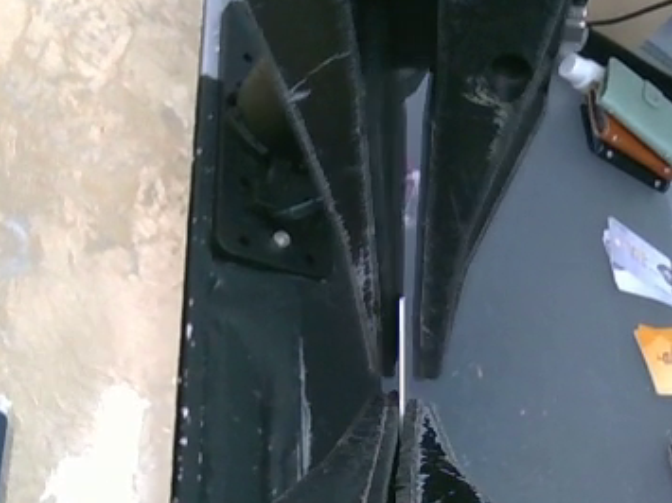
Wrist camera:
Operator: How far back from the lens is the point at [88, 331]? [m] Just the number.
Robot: 0.351
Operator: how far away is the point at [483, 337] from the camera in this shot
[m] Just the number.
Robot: 0.482
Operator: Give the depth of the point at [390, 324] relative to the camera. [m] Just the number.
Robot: 0.171
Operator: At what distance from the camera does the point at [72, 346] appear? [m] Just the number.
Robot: 0.344
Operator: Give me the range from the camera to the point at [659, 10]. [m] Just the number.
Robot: 0.763
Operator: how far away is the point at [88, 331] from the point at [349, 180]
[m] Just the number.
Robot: 0.241
